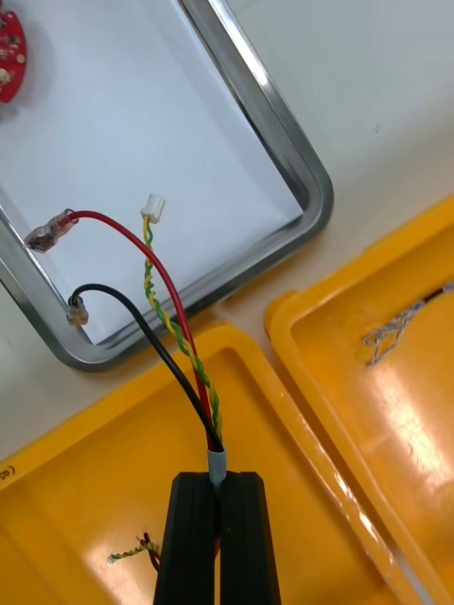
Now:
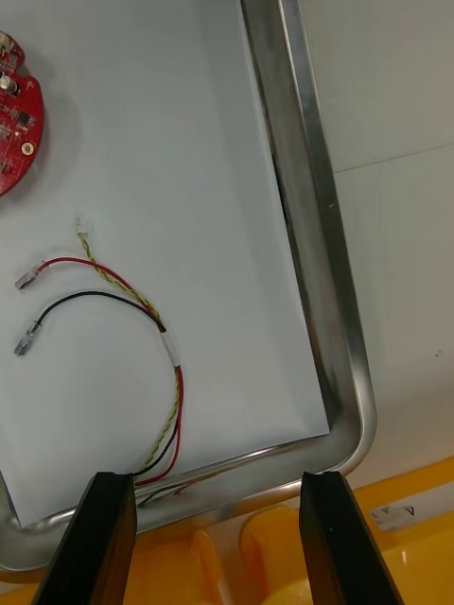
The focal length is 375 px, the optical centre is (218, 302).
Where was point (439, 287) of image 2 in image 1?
[356, 75]
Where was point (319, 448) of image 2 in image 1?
[297, 225]
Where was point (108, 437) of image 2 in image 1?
[135, 262]
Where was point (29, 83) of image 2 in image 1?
[10, 15]
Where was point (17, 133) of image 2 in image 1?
[11, 51]
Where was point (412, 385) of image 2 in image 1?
[365, 162]
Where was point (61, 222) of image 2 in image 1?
[57, 110]
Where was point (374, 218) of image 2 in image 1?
[281, 37]
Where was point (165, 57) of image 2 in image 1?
out of view
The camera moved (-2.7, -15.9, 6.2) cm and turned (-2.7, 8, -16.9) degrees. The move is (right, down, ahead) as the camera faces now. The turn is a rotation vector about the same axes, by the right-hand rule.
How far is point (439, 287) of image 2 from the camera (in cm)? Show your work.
In image 1: (356, 75)
Lens distortion: small
Corrected for the turn = (356, 75) rotated by (2.7, -8, 16.9) degrees = (363, 105)
Shift in y = 105 - 287 = -182 px
Pixels from centre = 105 - 302 = -197 px
Depth = (focal length * move down - pixels from centre * move ahead) / shift = (375 * (-15.9) - (-197) * 6.2) / (-182) = (-5962.5 - (-1221.4)) / (-182) = -4741.1 / (-182) = 26.1 cm
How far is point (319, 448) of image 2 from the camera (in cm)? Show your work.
In image 1: (297, 225)
Lens distortion: small
Corrected for the turn = (297, 225) rotated by (2.7, -8, 16.9) degrees = (266, 227)
Shift in y = 227 - 448 = -221 px
Pixels from centre = 227 - 302 = -75 px
Depth = (focal length * move down - pixels from centre * move ahead) / shift = (375 * (-15.9) - (-75) * 6.2) / (-221) = (-5962.5 - (-465)) / (-221) = -5497.5 / (-221) = 24.9 cm
